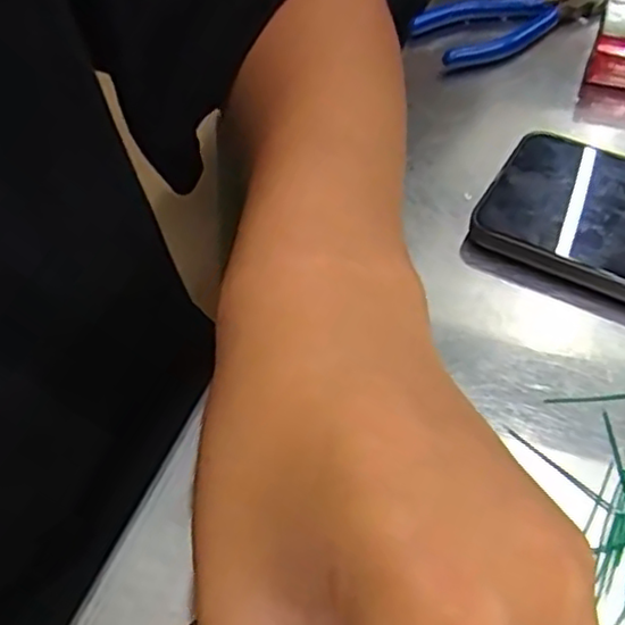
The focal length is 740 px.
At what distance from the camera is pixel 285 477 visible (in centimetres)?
15.5

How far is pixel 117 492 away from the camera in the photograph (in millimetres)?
346

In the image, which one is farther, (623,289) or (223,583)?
(623,289)

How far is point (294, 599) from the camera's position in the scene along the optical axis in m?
0.145

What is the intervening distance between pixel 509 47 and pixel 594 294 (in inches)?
7.67

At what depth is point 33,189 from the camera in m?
0.312

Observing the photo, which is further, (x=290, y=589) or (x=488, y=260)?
(x=488, y=260)

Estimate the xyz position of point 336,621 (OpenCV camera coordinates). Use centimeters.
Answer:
(0.5, 5.6, 13.3)

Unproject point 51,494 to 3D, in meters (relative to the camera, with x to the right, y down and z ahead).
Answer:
(-0.122, 0.086, 0.349)

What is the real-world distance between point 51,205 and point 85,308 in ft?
0.155

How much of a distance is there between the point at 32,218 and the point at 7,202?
0.012m

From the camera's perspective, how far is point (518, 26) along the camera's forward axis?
17.22 inches

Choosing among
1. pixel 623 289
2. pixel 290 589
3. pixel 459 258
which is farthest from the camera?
pixel 459 258

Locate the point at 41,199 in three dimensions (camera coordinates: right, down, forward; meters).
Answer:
(-0.113, -0.047, 0.314)

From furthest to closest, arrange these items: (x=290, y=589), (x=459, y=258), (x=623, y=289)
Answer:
(x=459, y=258)
(x=623, y=289)
(x=290, y=589)

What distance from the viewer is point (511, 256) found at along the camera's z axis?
1.040 ft

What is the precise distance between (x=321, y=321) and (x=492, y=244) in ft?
0.523

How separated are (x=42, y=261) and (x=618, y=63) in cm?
30.7

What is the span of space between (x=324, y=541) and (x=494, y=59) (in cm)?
35.8

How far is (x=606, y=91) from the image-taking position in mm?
397

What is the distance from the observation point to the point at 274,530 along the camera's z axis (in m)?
0.152

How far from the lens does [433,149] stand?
373mm
